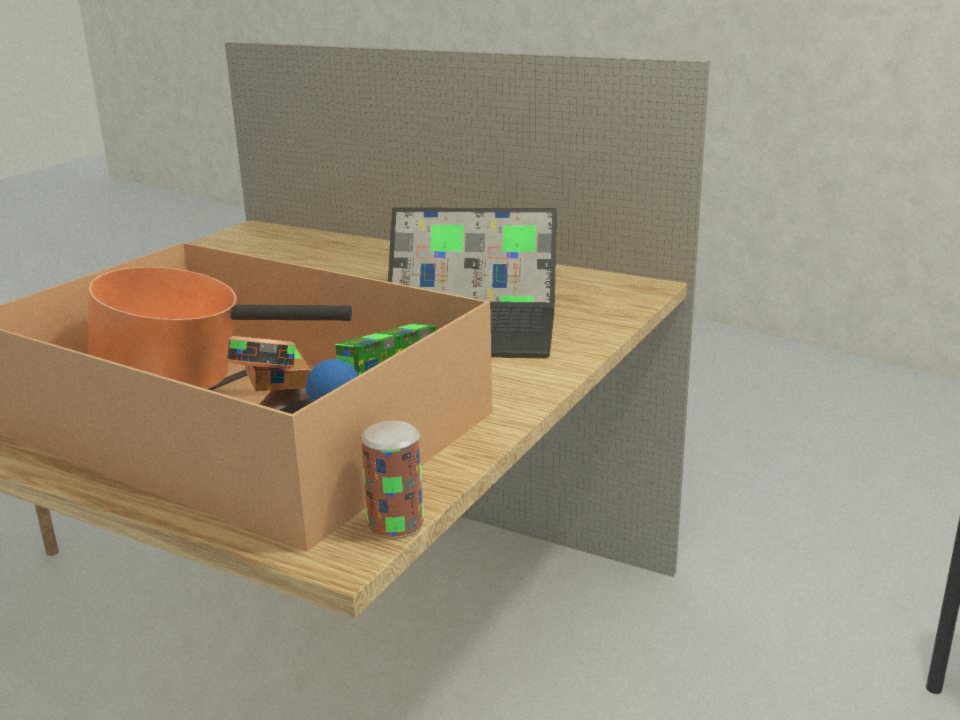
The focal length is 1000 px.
Input: camera to the laptop at 485,267 distance pls
Answer in cm. Use a full sentence.
Output: From the look of it, the laptop at 485,267 is 181 centimeters from the camera.
Input: camera to the can at 392,479 distance pls
Answer in cm. Use a full sentence.
Output: From the look of it, the can at 392,479 is 111 centimeters from the camera.
Input: camera to the pot at 177,339 distance pls
Answer in cm. Use a full sentence.
Output: From the look of it, the pot at 177,339 is 135 centimeters from the camera.
